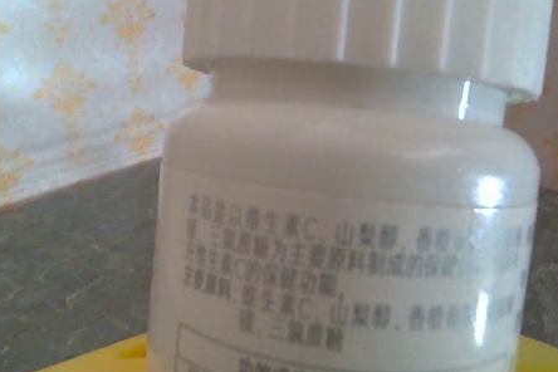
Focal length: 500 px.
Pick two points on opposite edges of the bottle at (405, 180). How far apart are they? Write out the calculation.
True size ≈ 4.5 cm
Opposite edges: (163, 162), (537, 191)
Size in the image = √((537 - 163)² + (191 - 162)²) = 375 px
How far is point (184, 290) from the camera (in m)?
0.056
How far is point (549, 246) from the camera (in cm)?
46.5
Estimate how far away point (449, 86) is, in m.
0.053
